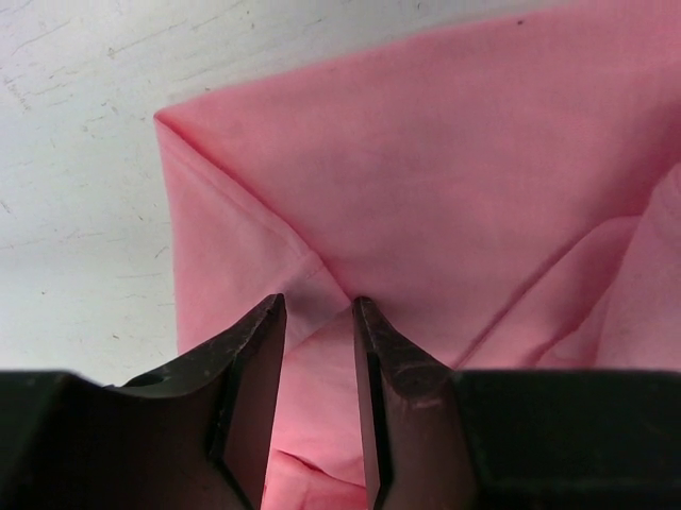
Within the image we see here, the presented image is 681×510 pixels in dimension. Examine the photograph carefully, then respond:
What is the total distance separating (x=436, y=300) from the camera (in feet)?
0.44

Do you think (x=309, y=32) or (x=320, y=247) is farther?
(x=320, y=247)

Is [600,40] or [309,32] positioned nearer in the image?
[600,40]

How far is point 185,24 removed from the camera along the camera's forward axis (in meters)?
0.12

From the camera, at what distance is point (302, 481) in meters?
0.22

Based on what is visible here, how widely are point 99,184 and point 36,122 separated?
3.3 centimetres

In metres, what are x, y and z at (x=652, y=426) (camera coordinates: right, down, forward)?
(0.025, 0.013, 0.032)

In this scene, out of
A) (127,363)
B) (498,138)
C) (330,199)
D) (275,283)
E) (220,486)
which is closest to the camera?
(220,486)

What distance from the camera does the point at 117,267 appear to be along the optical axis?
0.620 ft

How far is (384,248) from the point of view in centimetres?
13.3

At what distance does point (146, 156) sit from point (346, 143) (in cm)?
7.7

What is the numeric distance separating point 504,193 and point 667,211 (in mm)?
36

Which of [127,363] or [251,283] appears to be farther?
[127,363]

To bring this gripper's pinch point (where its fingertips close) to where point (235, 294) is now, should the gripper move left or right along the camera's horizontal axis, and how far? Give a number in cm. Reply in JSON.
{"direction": "left", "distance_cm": 3.4}

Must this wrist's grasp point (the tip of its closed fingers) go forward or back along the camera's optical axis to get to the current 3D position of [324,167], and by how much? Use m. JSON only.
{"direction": "back", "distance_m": 0.022}

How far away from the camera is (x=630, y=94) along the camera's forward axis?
92mm

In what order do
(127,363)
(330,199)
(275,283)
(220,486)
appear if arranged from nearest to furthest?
(220,486) → (330,199) → (275,283) → (127,363)

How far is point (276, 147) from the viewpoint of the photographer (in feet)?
0.43

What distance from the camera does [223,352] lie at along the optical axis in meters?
0.09

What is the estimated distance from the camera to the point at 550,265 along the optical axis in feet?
0.38

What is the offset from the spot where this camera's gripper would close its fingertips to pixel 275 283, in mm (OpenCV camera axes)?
(-16, -8, 8)

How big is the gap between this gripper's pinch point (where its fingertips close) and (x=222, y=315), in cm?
5.1

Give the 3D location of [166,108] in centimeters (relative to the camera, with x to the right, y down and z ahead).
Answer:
(-5.5, -5.0, 13.7)

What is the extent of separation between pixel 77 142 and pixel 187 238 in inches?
2.19

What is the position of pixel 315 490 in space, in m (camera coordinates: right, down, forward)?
(-0.009, 0.122, 0.218)

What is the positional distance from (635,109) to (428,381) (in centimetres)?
7.8

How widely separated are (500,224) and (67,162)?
164mm
